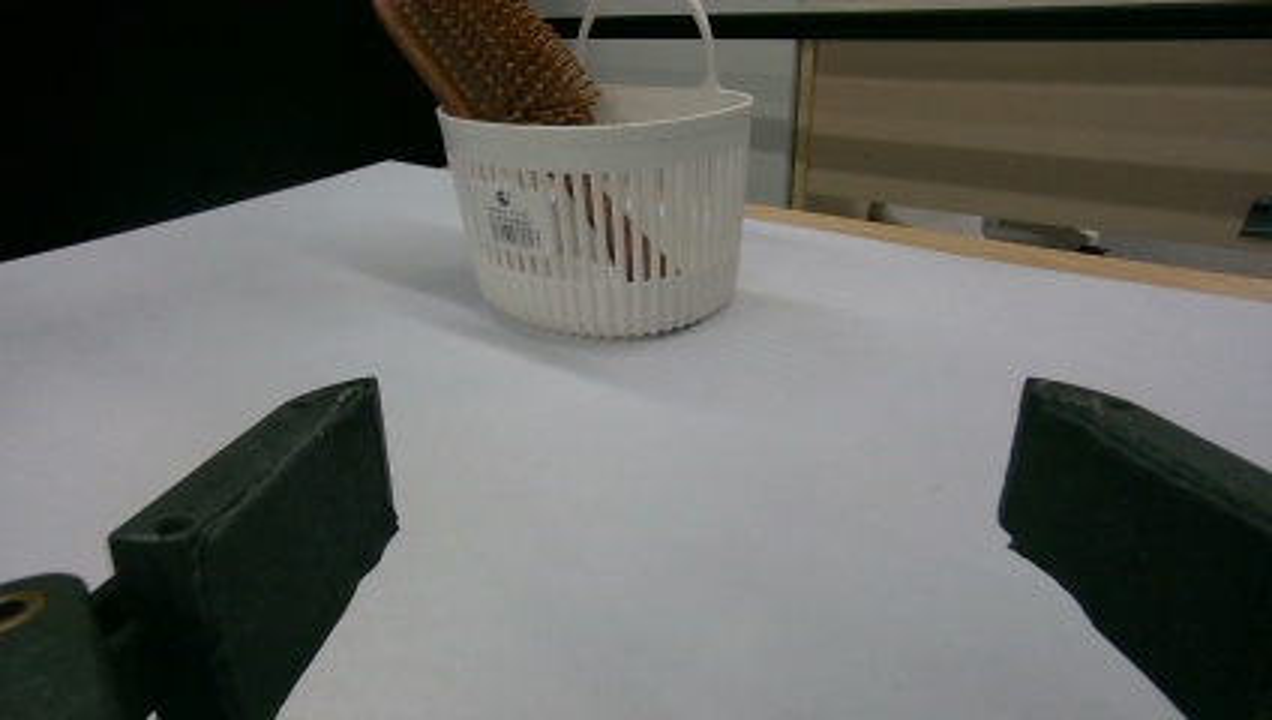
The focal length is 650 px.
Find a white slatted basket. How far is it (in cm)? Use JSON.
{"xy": [607, 226], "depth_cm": 28.6}
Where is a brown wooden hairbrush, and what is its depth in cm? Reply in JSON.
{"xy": [490, 58], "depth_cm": 32.3}
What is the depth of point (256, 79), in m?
0.88
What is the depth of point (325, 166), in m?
0.99
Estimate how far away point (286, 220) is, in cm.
52.1
